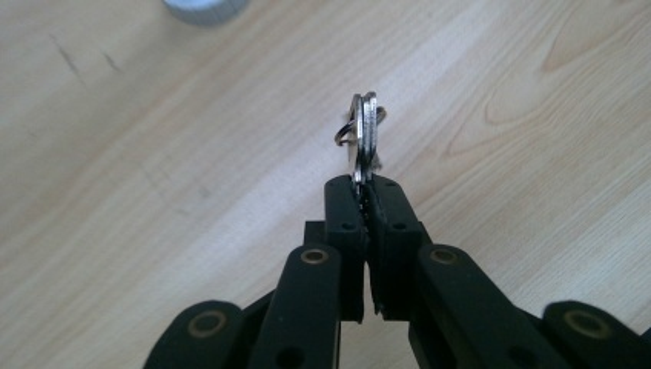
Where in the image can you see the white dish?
(203,8)

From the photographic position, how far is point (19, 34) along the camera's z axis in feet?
0.671

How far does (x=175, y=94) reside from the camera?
19.3 cm

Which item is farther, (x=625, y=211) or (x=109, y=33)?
(x=109, y=33)

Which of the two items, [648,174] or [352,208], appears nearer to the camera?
[352,208]

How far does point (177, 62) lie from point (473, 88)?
0.557 ft

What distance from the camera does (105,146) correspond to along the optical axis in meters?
0.193

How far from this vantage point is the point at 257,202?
0.602 ft

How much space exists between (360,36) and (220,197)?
120 mm

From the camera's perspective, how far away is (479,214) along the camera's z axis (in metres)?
0.174

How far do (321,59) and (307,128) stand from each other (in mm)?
41

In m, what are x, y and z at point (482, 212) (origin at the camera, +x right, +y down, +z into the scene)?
(0.082, 0.015, 0.174)

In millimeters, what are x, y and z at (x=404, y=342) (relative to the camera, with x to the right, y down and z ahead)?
(40, 80, 169)

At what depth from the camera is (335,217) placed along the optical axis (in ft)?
0.287

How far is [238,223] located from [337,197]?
98mm

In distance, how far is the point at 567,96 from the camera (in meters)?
0.177

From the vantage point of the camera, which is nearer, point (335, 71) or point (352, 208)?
point (352, 208)

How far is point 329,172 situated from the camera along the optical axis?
182 mm
